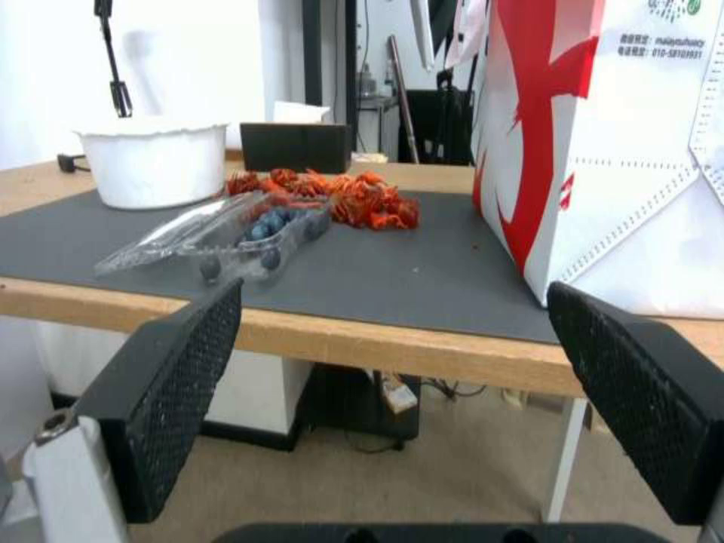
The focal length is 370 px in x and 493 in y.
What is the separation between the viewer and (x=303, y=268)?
39.1cm

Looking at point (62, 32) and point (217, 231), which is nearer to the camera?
point (217, 231)

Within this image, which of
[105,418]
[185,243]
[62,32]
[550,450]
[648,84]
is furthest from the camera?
[550,450]

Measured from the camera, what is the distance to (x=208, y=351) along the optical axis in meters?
0.097

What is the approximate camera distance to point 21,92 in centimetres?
100.6

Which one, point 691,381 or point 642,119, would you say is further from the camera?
point 642,119

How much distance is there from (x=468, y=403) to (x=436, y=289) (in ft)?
3.928

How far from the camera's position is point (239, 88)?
0.914 meters

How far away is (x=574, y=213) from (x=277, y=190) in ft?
1.343

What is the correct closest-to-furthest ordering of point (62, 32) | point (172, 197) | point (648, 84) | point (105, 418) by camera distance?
point (105, 418) < point (648, 84) < point (172, 197) < point (62, 32)

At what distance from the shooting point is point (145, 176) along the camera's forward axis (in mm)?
534

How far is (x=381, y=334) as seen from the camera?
0.296m

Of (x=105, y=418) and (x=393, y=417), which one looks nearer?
(x=105, y=418)

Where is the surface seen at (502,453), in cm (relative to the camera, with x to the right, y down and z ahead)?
(47.8, 45.7, 125.2)

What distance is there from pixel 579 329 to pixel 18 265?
523 millimetres

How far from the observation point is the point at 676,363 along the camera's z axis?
0.255 ft

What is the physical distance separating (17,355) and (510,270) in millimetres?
1610

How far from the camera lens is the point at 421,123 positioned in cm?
259.4

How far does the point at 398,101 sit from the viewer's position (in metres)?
2.589

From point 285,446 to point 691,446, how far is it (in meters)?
1.307

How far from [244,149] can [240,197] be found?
0.345 m

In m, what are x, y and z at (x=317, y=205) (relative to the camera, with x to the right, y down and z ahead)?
(-0.063, -0.072, 0.502)

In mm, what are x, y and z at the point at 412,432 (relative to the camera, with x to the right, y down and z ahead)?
(166, 402, 1251)
